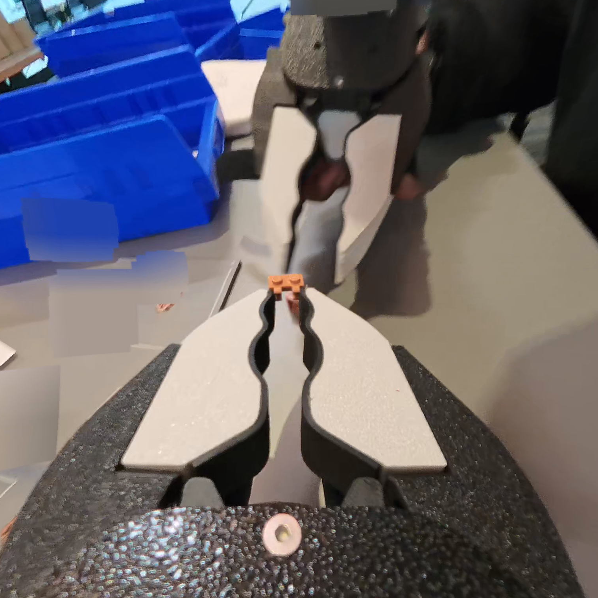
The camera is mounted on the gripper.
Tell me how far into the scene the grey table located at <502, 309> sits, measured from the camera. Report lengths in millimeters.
207 mm.
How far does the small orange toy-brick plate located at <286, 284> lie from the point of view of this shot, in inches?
5.6 in.
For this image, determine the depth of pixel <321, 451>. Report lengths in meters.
0.068 m.
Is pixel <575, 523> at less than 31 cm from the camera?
Yes.
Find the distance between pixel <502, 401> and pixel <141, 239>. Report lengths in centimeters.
33.2 cm.
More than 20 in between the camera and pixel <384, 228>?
No.
